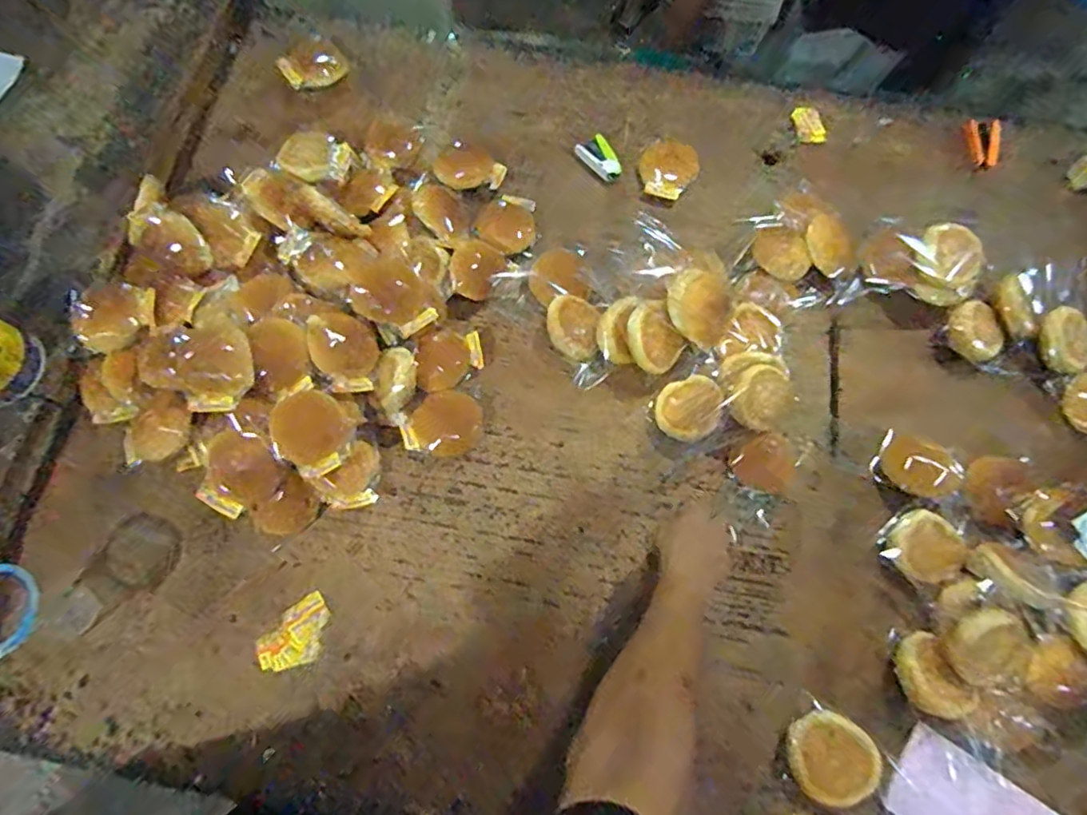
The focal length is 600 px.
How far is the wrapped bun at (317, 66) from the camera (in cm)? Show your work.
Endpoints: (289, 85), (337, 47)
Physical span ≈ 10.5 cm
Span in the image = √((337 - 289)² + (85 - 47)²) = 61 px
Distance from the camera = focal length × physical span / span in the image = 600 × 10.5 / 61 = 103.3 cm
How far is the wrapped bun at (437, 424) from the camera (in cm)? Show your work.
Endpoints: (400, 425), (482, 424)
Physical span ≈ 11.3 cm
Span in the image = √((482 - 400)² + (425 - 424)²) = 82 px
Distance from the camera = focal length × physical span / span in the image = 600 × 11.3 / 82 = 82.7 cm
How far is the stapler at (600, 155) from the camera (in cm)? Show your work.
Endpoints: (585, 141), (616, 180)
Physical span ≈ 8.1 cm
Span in the image = √((616 - 585)² + (180 - 141)²) = 50 px
Distance from the camera = focal length × physical span / span in the image = 600 × 8.1 / 50 = 97.2 cm
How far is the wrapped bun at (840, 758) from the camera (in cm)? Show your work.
Endpoints: (832, 711), (832, 808)
Physical span ≈ 11.1 cm
Span in the image = 808 - 711 = 97 px
Distance from the camera = focal length × physical span / span in the image = 600 × 11.1 / 97 = 68.7 cm
